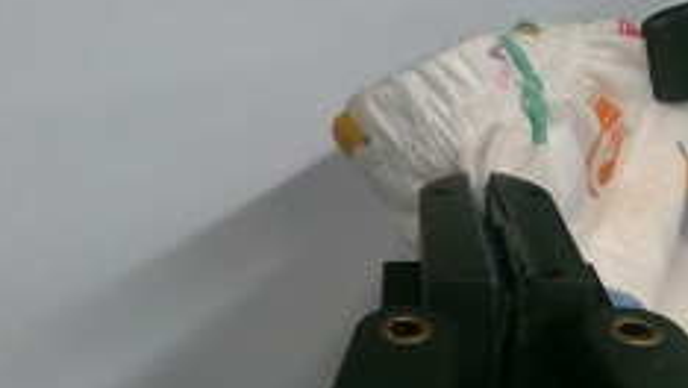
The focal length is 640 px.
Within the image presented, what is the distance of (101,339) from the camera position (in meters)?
0.165

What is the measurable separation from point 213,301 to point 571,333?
0.396 feet

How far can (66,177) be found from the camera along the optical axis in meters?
0.194

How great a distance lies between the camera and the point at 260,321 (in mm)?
174

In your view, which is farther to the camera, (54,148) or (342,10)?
(342,10)

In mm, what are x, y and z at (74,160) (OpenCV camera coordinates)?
(-78, -10, 199)

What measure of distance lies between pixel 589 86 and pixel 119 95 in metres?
0.149

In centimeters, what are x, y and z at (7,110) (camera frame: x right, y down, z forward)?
(-10.1, -2.6, 20.8)

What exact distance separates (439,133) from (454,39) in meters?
0.164

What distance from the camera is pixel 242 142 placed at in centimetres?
21.5

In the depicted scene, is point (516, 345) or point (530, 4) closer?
point (516, 345)

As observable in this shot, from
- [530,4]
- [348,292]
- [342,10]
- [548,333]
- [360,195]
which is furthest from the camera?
[530,4]

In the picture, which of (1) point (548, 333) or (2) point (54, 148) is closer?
(1) point (548, 333)

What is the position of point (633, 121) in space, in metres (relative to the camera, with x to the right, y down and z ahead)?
(0.080, -0.020, 0.167)

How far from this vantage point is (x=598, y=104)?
163mm

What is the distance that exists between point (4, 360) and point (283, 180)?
8.8cm

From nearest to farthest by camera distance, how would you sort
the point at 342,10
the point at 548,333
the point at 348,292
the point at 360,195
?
1. the point at 548,333
2. the point at 348,292
3. the point at 360,195
4. the point at 342,10

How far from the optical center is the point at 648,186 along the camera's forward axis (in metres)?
0.161

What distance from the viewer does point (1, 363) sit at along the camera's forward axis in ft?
0.514

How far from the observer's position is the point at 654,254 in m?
0.153

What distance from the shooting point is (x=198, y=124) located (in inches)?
8.56

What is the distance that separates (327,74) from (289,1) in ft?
0.157

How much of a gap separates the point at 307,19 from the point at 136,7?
0.065 m
